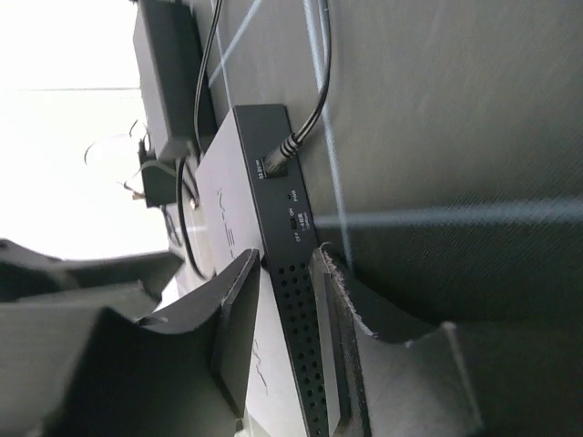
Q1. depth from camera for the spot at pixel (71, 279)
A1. 198 millimeters

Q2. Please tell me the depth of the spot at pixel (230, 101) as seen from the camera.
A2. 229 millimeters

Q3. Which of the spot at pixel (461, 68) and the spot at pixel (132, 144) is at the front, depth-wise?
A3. The spot at pixel (461, 68)

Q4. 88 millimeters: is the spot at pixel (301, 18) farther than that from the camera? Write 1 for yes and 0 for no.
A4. 1

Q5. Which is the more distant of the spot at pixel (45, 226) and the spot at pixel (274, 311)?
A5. The spot at pixel (45, 226)

